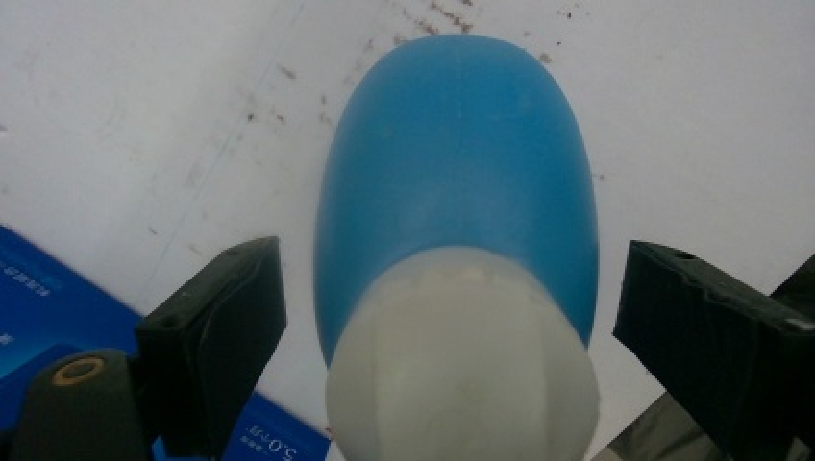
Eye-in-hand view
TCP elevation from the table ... 0.122 metres
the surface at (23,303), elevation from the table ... 0.040 metres
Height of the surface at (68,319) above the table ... 0.034 metres
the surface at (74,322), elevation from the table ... 0.033 metres
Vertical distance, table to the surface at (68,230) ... 0.000 metres
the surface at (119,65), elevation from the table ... 0.000 metres
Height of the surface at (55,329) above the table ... 0.043 metres
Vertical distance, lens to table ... 0.231 metres
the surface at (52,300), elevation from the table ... 0.029 metres
